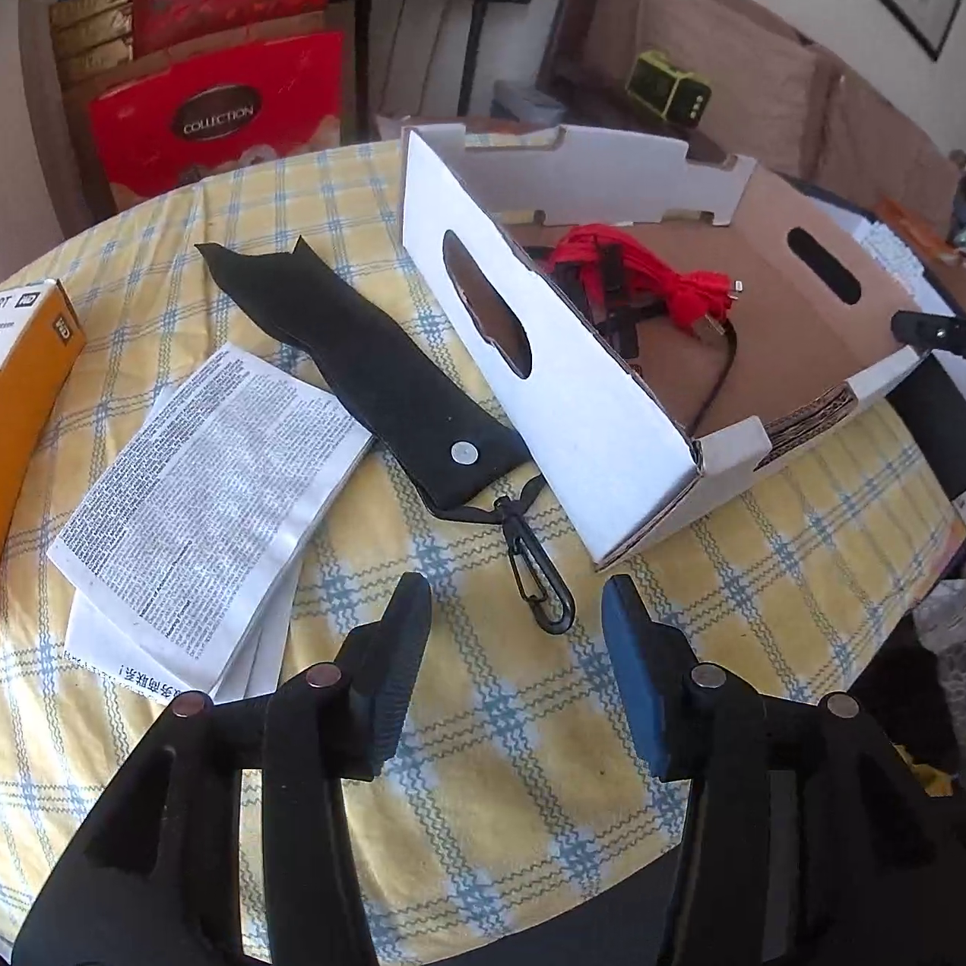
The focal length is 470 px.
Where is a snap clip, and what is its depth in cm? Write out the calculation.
Pixel: (522, 543)
Edge pixels: (494, 504), (541, 628)
Apparent span = √((541 - 494)² + (628 - 504)²) = 133 px
Physical span ≈ 4.0 cm
Depth = focal length × physical span / apparent span = 470 × 4.0 / 133 = 14.1 cm
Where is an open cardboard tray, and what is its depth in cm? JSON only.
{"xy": [616, 464], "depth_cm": 11.1}
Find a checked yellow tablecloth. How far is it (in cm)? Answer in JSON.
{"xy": [518, 746], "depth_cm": 10.9}
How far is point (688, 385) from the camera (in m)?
0.19
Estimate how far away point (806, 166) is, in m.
0.89
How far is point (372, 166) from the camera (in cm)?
25.0
